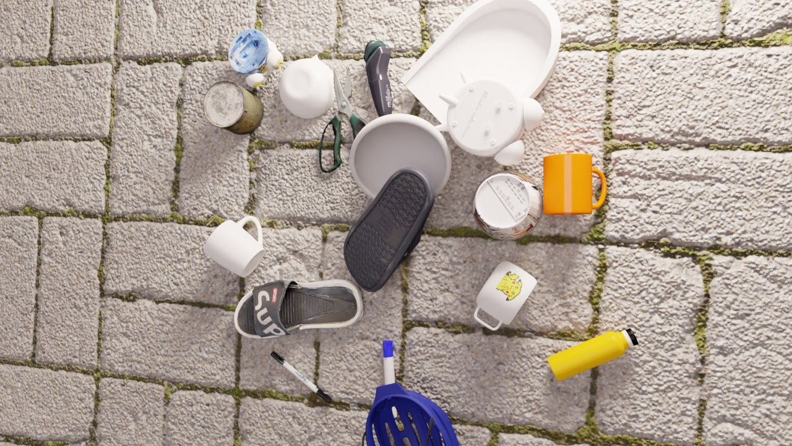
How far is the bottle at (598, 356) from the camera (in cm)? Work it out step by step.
Edge pixels: (551, 371), (636, 336)
Physical size ≈ 15.1 cm
Size in pixels = sqrt((636 - 551)^2 + (371 - 336)^2) = 92 px
Focal length ≈ 570 px
Distance from the camera = focal length * physical size / size in pixels = 570 * 15.1 / 92 = 93.6 cm
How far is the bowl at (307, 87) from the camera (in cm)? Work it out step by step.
Edge pixels: (312, 56), (312, 118)
Physical size ≈ 11.7 cm
Size in pixels = 118 - 56 = 62 px
Distance from the camera = focal length * physical size / size in pixels = 570 * 11.7 / 62 = 107.6 cm
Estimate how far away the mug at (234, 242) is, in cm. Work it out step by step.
Edge pixels: (255, 217), (223, 267)
Physical size ≈ 11.5 cm
Size in pixels = sqrt((255 - 223)^2 + (267 - 217)^2) = 59 px
Distance from the camera = focal length * physical size / size in pixels = 570 * 11.5 / 59 = 111.1 cm
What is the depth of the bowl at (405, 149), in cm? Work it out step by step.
Edge pixels: (349, 156), (450, 156)
Physical size ≈ 17.9 cm
Size in pixels = 450 - 349 = 101 px
Distance from the camera = focal length * physical size / size in pixels = 570 * 17.9 / 101 = 101.0 cm
